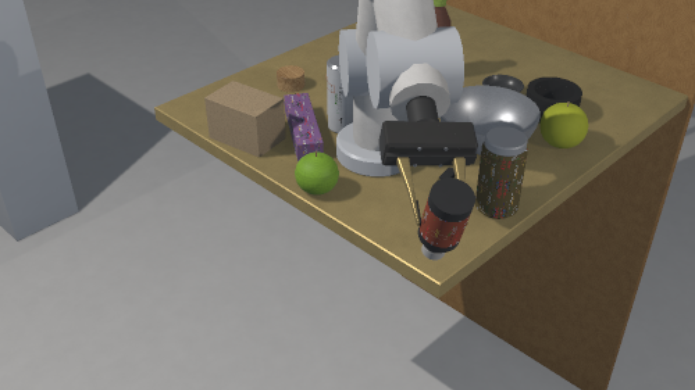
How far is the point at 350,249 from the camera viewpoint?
262.6 cm

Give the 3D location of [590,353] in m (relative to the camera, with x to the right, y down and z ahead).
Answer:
(0.636, 0.415, 2.062)

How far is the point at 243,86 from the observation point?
1.418m

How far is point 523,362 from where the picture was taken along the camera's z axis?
2.224m

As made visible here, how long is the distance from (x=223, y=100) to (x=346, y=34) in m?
0.265

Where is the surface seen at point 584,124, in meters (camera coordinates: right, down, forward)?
(0.409, -0.122, 1.368)

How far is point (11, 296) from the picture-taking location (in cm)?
245.0

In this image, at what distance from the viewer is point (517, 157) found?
3.866 ft

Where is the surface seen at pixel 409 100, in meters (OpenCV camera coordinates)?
(0.083, -0.125, 1.063)

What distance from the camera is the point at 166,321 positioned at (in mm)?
2362

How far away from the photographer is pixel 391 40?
1066 mm

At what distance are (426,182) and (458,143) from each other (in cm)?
32.3

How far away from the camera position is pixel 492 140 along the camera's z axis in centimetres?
118.2

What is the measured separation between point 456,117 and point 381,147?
17.95 inches

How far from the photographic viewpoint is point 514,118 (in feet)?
4.725

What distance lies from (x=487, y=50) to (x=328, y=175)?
63.0 centimetres
